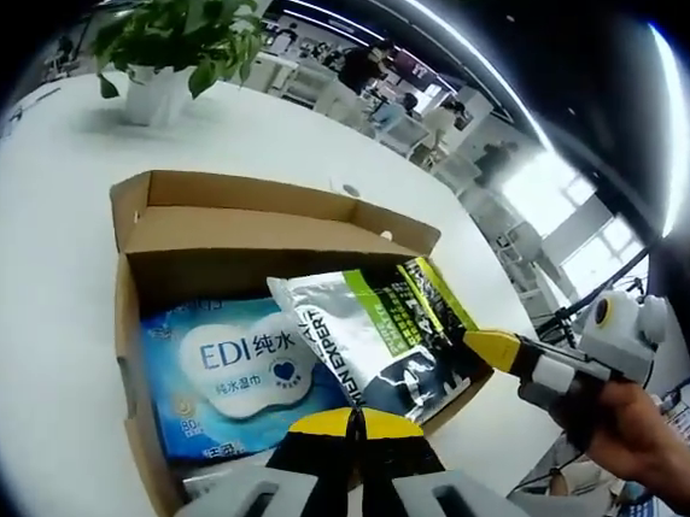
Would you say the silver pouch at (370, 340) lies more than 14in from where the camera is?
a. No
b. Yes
a
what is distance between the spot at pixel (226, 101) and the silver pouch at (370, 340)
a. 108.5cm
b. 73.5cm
b
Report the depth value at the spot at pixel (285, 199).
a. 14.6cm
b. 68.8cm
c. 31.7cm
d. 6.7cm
c
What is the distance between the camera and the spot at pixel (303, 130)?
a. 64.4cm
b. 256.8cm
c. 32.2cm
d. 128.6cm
a
